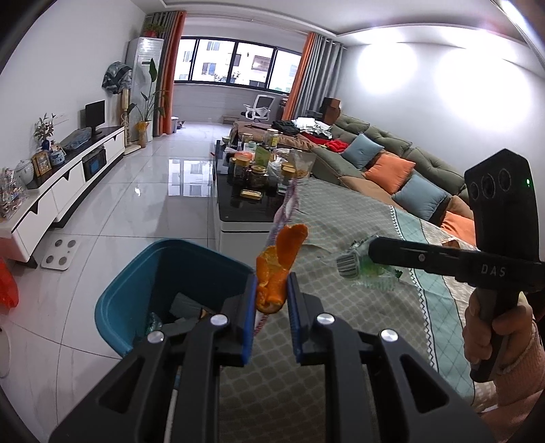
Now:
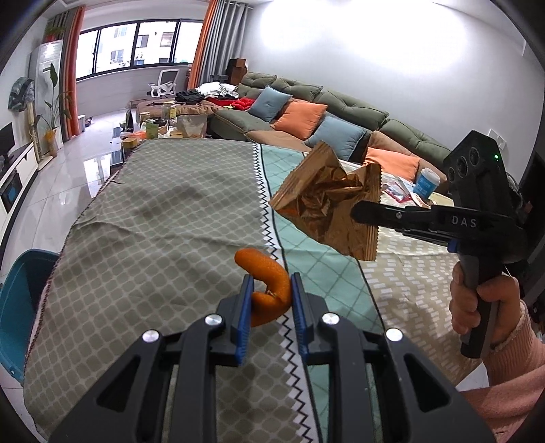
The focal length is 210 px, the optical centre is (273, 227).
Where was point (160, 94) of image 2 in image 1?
[254, 117]
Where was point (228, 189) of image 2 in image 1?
hidden
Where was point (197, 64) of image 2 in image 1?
[293, 96]
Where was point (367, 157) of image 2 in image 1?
[444, 221]
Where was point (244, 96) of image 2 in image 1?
[338, 138]
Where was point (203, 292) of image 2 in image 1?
[394, 308]
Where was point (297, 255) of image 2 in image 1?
[429, 295]
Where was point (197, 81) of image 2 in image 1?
[292, 113]
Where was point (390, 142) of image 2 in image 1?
[466, 209]
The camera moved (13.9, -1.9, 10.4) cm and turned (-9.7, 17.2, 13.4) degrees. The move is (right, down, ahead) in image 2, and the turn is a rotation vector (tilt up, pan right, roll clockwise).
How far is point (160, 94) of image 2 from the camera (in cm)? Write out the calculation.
Same point in image 1: (254, 117)
Lens distortion: too large to triangulate
Depth by eye ≈ 277.2 cm
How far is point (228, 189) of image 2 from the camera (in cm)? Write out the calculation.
Same point in image 1: hidden, so can't triangulate
Depth by eye ≈ 24.6 cm
